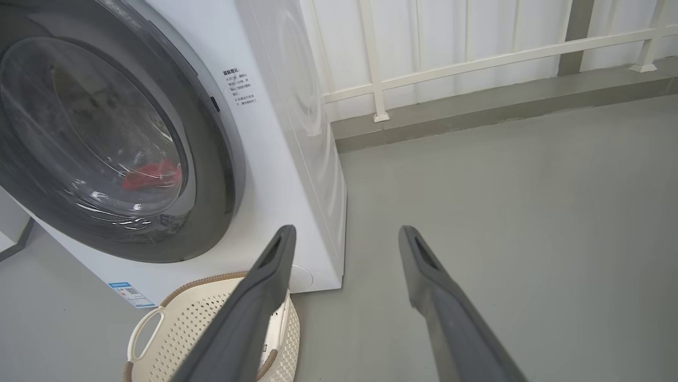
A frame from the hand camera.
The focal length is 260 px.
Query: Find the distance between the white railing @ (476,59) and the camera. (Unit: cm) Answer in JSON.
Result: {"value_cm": 111.3}
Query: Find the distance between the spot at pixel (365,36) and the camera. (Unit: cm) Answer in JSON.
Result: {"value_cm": 103.5}
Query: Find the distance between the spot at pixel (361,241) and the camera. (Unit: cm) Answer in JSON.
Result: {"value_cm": 72.2}
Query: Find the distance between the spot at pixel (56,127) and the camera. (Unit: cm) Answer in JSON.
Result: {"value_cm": 45.0}
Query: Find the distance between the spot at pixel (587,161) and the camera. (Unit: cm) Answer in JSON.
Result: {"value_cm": 73.7}
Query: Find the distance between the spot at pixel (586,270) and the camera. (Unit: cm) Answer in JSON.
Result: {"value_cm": 49.7}
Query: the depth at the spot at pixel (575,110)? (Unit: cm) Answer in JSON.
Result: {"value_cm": 97.7}
